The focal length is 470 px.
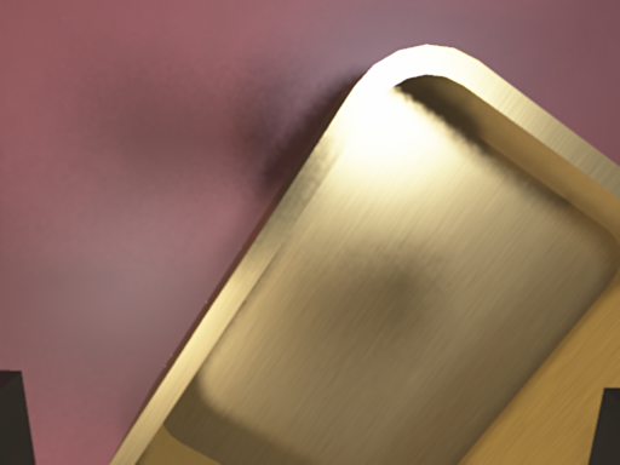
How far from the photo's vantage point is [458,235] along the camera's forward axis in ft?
0.597

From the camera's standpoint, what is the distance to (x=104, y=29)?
165 mm

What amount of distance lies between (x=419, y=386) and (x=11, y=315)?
17.0cm

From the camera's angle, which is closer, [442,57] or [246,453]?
[442,57]

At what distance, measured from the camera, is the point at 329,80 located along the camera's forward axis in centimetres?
17.0

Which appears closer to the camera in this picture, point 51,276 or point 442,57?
point 442,57

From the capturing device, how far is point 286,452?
20.4 cm

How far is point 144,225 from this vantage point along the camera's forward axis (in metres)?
0.182

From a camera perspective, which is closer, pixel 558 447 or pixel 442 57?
pixel 442 57

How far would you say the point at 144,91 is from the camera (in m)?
0.170

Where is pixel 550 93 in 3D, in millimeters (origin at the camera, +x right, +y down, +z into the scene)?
(89, -51, 173)

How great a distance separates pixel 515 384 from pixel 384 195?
0.100 m

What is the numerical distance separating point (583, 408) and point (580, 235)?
0.210 ft

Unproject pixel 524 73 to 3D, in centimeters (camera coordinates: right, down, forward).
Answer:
(7.8, -5.8, 17.1)

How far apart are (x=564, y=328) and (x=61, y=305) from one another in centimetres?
20.5

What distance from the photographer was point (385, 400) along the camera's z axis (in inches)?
7.81

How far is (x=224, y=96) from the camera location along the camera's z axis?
0.171m
